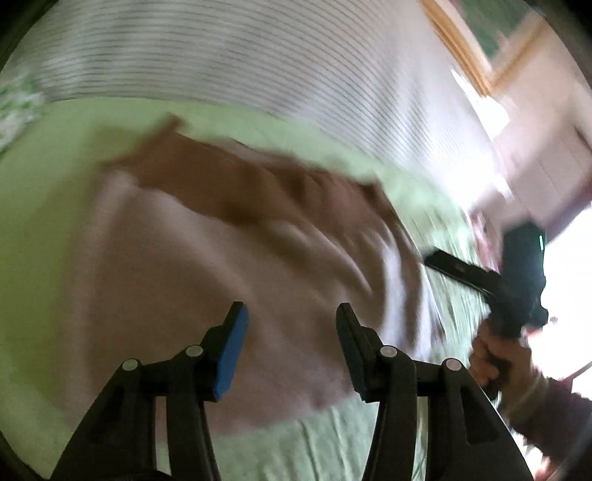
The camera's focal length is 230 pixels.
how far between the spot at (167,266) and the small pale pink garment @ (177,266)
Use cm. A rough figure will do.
My estimate is 1 cm.
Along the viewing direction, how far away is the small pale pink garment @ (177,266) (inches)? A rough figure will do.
Around 6 in.
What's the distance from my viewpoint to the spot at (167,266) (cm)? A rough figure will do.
Close to 16 cm.
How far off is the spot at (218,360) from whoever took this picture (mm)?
Looks like 70 mm.
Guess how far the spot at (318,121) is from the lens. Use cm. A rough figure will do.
It's 33 cm away.
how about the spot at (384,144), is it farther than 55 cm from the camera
no
